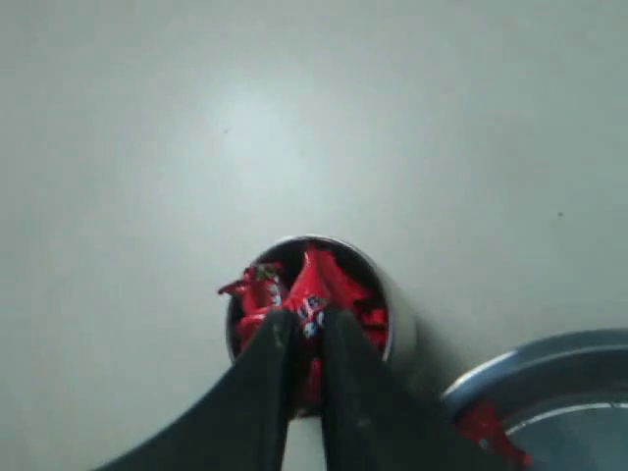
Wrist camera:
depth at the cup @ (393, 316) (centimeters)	16.7
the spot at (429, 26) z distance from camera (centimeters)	30.1
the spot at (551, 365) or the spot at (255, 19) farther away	spot at (255, 19)
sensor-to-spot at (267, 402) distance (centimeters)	7.6
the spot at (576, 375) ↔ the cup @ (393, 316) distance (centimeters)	9.0
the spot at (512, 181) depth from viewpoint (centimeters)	25.4
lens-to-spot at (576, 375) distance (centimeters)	19.8
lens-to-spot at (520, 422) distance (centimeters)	21.3
